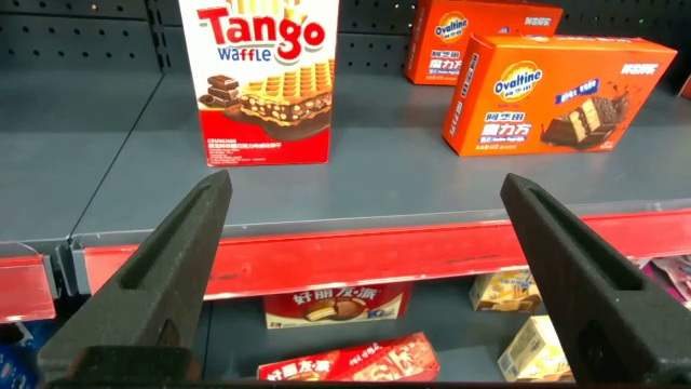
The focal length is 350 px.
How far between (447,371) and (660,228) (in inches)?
17.02

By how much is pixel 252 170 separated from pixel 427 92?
289mm

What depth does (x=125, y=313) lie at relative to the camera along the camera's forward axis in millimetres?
68

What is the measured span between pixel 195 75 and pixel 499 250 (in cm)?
27.3

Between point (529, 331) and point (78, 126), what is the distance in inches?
26.96

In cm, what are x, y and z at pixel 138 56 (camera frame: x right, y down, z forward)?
(-26.0, -17.5, 44.1)

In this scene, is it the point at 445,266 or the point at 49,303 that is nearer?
the point at 49,303

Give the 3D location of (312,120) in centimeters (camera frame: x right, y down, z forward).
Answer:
(-2.6, -6.2, 29.2)

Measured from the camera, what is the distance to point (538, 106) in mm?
323

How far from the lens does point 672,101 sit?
517 millimetres

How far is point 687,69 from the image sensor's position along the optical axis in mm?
582

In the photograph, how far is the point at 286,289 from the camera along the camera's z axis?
25.5cm

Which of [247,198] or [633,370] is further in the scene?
[247,198]

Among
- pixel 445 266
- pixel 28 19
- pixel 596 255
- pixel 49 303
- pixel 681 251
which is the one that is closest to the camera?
pixel 596 255

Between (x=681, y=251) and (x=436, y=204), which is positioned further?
(x=681, y=251)

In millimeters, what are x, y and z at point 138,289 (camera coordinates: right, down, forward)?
(-45, 20, 76)

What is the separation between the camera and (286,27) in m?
0.26

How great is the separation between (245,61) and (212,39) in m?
0.03

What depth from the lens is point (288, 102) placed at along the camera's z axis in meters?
0.28

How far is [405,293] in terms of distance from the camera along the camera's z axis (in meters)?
0.66

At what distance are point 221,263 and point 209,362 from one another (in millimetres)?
450

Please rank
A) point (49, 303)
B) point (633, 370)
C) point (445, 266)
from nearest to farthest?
1. point (633, 370)
2. point (49, 303)
3. point (445, 266)

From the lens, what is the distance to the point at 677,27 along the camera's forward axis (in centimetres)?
57.0
